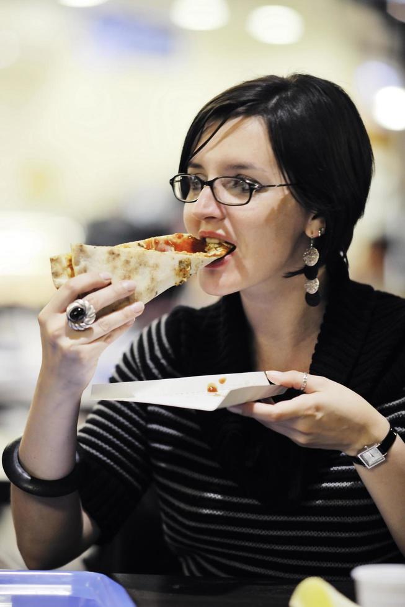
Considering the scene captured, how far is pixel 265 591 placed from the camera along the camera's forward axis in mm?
1169

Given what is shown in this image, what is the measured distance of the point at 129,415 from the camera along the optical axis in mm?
1698

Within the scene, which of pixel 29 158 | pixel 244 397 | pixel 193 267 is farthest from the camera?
pixel 29 158

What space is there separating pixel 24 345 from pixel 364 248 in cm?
167

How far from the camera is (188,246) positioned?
1.53 m

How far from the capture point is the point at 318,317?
1.69 m

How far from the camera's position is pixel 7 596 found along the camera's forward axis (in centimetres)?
111

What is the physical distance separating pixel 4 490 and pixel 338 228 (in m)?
1.70

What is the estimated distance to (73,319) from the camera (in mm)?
1240

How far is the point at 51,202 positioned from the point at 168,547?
1823 mm

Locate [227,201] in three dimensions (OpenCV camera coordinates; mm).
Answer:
(56, -229, 1471)

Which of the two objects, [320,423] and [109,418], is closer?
[320,423]

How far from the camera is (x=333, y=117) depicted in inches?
59.6

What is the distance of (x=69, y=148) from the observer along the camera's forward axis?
3.06 meters

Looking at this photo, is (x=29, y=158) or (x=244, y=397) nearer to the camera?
(x=244, y=397)

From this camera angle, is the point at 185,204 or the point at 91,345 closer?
the point at 91,345

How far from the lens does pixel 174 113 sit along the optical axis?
310cm

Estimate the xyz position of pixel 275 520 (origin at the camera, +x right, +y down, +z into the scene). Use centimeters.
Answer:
(17, 50, 150)

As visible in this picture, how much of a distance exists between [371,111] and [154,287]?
215cm

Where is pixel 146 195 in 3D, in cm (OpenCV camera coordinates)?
(-26, -51, 311)

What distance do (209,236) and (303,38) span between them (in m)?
2.04

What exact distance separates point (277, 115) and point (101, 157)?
5.74 feet

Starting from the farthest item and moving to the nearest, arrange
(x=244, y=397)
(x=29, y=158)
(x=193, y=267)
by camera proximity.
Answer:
(x=29, y=158), (x=193, y=267), (x=244, y=397)
